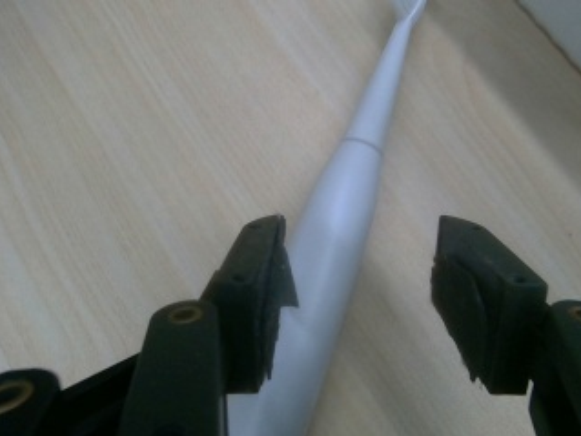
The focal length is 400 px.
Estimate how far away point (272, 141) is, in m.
0.15
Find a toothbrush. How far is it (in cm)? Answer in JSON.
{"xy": [272, 415], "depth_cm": 9.9}
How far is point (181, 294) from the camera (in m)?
0.14
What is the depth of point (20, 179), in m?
0.15
